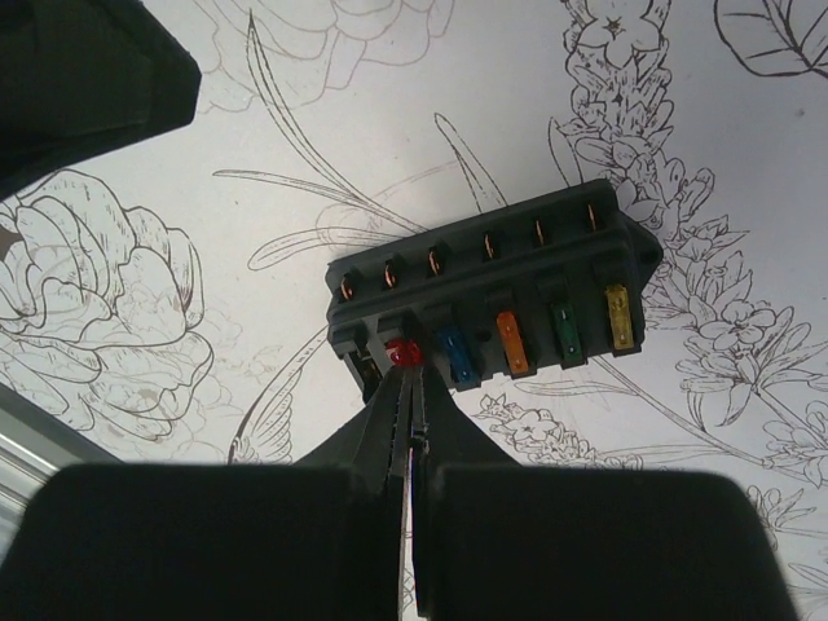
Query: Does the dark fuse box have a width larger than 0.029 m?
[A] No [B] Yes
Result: B
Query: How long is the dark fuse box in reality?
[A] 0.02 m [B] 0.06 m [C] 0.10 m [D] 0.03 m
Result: C
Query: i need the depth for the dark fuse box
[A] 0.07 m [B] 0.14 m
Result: B
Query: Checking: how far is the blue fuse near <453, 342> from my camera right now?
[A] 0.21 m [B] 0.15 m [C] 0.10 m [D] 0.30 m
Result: B
